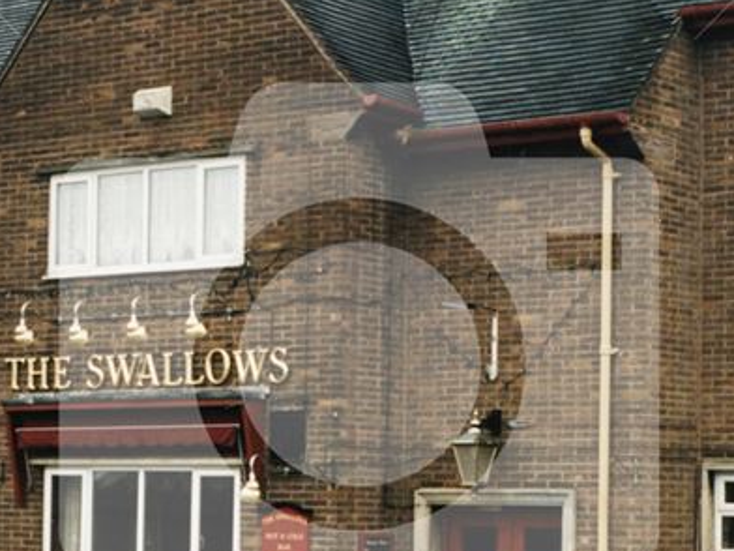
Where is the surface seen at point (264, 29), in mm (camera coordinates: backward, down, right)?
(-21082, -2384, -990)

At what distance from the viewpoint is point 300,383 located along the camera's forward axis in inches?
805

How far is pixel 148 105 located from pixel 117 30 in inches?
42.3

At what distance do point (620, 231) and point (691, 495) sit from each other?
2.54m

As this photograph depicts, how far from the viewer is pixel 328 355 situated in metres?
20.3

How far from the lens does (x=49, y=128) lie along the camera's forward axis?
22.6 meters

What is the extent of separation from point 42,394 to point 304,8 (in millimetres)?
4813

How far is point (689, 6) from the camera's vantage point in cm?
2029

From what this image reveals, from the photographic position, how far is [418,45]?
2213 cm

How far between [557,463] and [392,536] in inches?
73.5

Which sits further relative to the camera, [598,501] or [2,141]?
[2,141]

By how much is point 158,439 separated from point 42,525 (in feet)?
6.69

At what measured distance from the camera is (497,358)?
20.4m

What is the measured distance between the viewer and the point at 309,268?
807 inches

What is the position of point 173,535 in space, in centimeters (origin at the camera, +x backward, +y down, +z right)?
(-2160, 260, -195)

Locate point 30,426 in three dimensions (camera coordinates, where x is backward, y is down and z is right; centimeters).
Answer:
(-2224, 155, -347)

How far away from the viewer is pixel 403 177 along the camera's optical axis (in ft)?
69.0

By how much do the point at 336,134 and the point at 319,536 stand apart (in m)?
3.80

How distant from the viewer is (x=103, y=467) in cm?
2191
